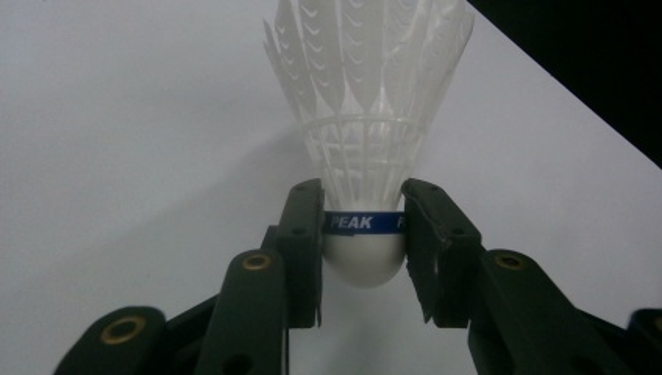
| pixel [147, 153] vs pixel [367, 111] closest | pixel [367, 111] |
| pixel [14, 207] vs pixel [103, 91] closest | pixel [14, 207] |
| pixel [334, 80] vs pixel [497, 47] closest | pixel [334, 80] |
| lens-to-white feather shuttlecock near [367, 117] distance | 0.09 meters |
| the white feather shuttlecock near [367, 117] / pixel [147, 153] distance | 0.09 meters |
